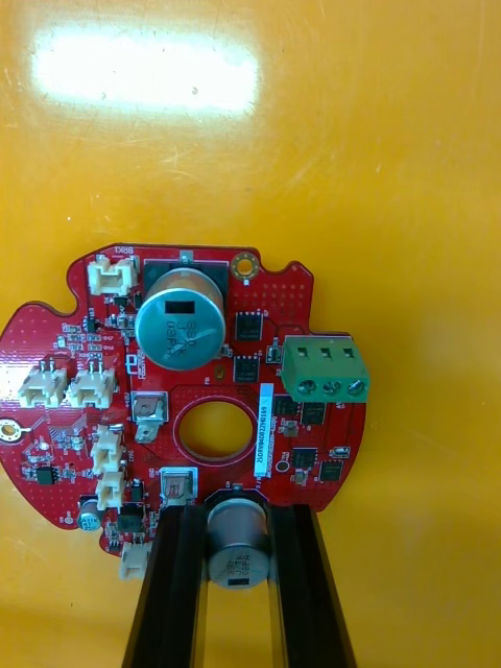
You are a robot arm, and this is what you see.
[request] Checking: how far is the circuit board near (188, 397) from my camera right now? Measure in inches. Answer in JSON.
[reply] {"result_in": 4.0}
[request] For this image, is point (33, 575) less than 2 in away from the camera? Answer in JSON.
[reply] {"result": false}
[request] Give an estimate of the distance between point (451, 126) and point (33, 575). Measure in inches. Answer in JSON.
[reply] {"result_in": 6.7}
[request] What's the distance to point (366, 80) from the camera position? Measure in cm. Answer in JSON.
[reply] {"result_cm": 8.7}
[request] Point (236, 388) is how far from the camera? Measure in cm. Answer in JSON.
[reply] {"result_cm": 10.1}
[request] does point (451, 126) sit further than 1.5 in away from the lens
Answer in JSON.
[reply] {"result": true}
